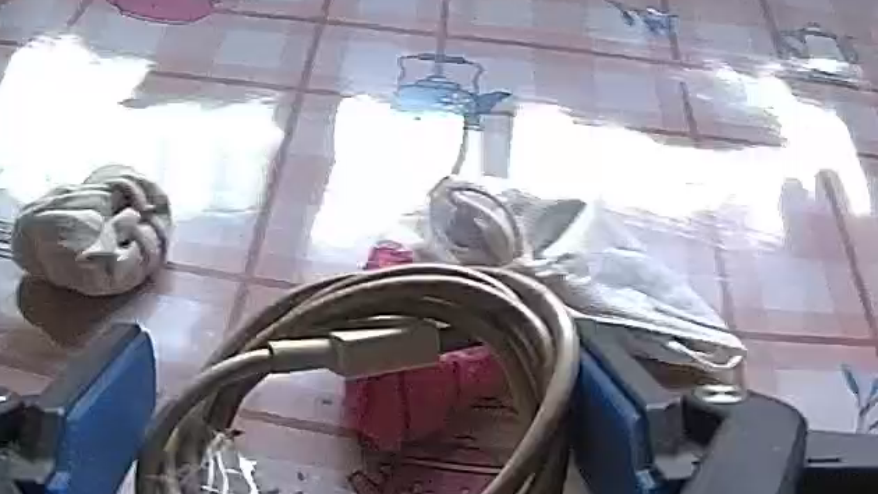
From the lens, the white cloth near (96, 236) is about 0.370 m away.
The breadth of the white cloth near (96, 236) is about 0.062 m.
